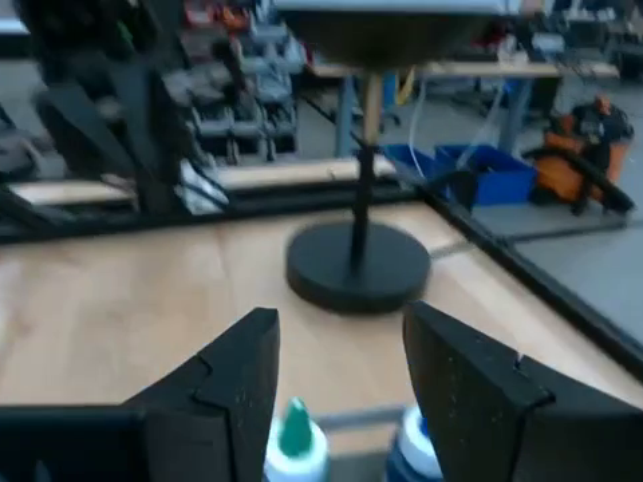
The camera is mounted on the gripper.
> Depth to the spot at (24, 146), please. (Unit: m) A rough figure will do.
0.3 m
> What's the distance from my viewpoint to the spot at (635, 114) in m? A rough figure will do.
4.7 m
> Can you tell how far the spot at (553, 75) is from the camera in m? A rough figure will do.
2.5 m
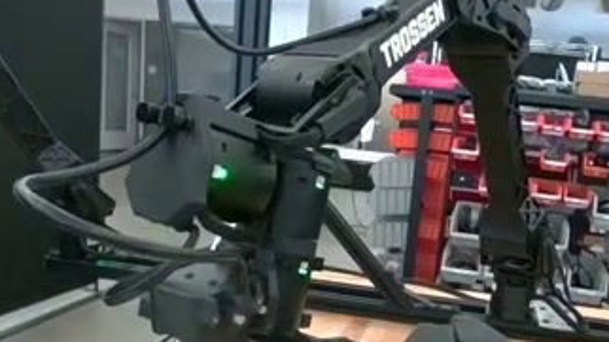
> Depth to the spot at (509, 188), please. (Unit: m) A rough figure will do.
0.7 m
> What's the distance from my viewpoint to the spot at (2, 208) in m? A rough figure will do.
2.8 m
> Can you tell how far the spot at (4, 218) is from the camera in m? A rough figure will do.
2.8 m
